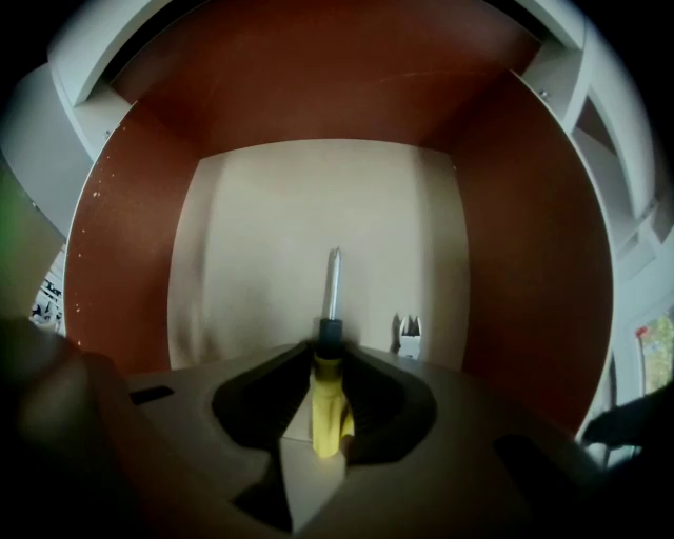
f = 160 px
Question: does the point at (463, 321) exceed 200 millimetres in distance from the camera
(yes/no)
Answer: no

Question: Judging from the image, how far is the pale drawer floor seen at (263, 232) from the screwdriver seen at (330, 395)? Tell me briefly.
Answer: My estimate is 134 millimetres.

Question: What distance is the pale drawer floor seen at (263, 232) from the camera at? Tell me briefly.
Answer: Somewhere near 119 millimetres.

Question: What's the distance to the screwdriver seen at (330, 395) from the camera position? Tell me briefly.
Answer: Its depth is about 98 millimetres.

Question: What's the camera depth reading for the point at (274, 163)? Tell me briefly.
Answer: Somewhere near 126 millimetres.

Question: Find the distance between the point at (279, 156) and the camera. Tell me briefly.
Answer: 127 millimetres or so.

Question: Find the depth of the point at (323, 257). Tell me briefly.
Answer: It's roughly 115 millimetres from the lens.

